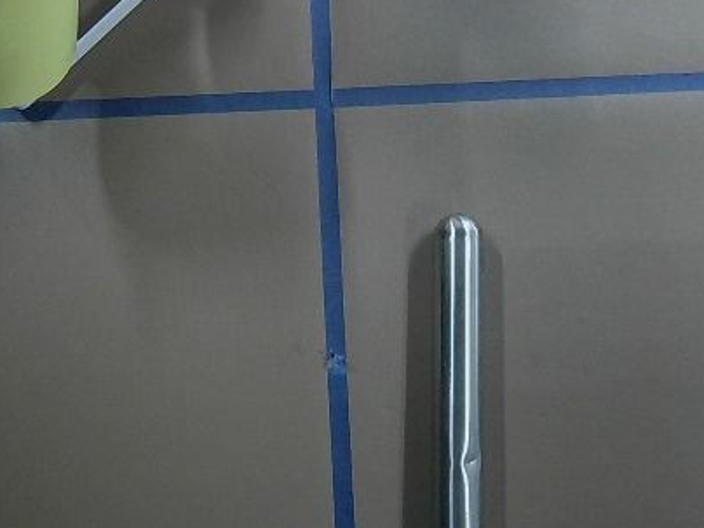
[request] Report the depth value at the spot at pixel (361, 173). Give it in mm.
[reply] 411
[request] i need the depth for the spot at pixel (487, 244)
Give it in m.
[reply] 0.412
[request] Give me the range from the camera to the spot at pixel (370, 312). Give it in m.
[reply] 0.410
